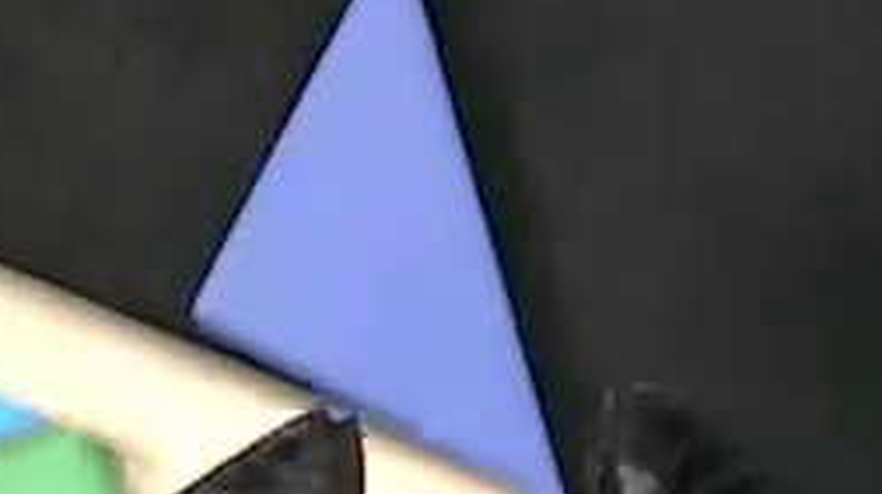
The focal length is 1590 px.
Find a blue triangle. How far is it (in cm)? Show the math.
Pixel: (358, 278)
Endpoints: (202, 292), (481, 212)
Apparent size = sqrt((481 - 202)^2 + (292 - 212)^2) = 290 px
True size ≈ 3.3 cm
Depth = focal length * true size / apparent size = 1590 * 3.3 / 290 = 18.1 cm
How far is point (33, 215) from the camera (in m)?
0.183
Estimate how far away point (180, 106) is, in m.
0.182
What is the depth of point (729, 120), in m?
0.184
